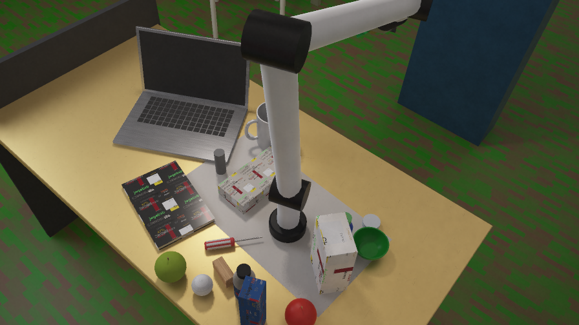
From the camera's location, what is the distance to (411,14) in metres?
1.000

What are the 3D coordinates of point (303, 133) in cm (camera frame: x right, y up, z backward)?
(4.1, 8.7, -142.0)

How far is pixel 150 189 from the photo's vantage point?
1251mm

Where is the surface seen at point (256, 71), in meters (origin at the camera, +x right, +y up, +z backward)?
(-0.178, 0.487, -2.582)

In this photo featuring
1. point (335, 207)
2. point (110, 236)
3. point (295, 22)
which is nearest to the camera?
point (295, 22)

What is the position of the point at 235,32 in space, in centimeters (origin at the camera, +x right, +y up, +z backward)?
(-31.4, 75.8, -280.4)

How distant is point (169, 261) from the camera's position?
1.062 m

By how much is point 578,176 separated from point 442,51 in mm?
852

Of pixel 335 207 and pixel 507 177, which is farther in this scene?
pixel 507 177

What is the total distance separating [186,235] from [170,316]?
659 mm

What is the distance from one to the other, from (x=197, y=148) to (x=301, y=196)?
1.405ft

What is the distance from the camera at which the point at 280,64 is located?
64.5 centimetres

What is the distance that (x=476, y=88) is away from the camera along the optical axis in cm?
210.8

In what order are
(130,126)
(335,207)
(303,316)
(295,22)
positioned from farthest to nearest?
1. (130,126)
2. (335,207)
3. (303,316)
4. (295,22)

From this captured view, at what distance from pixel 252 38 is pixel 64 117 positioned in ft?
3.286

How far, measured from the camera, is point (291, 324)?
3.298 feet

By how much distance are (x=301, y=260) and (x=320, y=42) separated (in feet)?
1.968

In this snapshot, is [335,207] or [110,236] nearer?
[110,236]

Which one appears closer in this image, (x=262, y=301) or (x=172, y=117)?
(x=262, y=301)

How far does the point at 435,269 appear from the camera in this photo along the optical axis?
1.148 metres

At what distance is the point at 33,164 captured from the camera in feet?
4.280

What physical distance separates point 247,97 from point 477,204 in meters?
1.189

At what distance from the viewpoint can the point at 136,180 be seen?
4.155 feet
